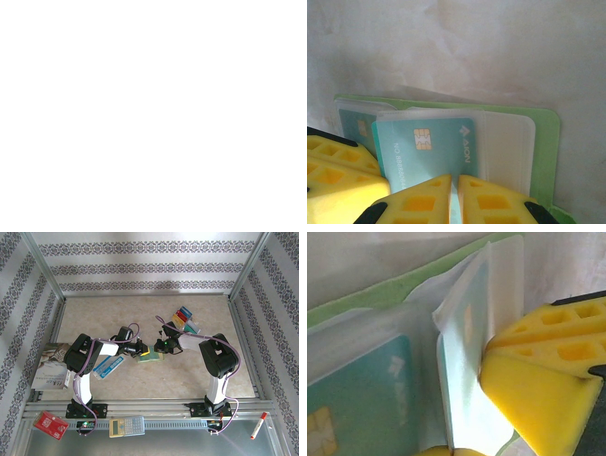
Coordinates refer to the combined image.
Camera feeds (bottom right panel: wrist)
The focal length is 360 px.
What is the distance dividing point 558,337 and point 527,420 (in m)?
0.032

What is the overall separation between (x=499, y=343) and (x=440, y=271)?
0.116 feet

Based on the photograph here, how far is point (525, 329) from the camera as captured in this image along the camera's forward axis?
127 millimetres

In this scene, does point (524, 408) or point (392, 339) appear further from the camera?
point (524, 408)

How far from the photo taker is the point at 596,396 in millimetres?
94

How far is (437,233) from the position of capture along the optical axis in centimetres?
9.6

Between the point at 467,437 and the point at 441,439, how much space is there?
0.057ft

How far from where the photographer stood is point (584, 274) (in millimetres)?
244

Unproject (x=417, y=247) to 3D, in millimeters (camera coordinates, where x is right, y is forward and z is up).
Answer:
(-10, 90, 25)

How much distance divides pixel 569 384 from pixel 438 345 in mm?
37

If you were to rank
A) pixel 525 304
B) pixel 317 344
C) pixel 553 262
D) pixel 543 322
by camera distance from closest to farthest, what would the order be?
pixel 317 344 → pixel 543 322 → pixel 525 304 → pixel 553 262

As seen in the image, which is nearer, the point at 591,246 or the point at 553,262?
the point at 553,262

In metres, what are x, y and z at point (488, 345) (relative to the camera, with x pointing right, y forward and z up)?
(0.011, 0.123, 0.000)

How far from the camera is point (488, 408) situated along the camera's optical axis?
0.134 metres

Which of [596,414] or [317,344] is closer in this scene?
[317,344]

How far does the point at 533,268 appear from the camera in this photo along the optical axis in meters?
0.161

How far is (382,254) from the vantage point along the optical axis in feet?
0.264

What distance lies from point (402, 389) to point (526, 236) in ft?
0.314

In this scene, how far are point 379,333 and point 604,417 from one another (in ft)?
0.210

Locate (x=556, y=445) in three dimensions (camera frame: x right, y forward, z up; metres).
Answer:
(0.029, 0.103, -0.029)

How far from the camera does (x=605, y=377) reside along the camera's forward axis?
0.299 feet

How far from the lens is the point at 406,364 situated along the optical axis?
0.258ft

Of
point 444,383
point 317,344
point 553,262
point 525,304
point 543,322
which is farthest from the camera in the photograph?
point 553,262
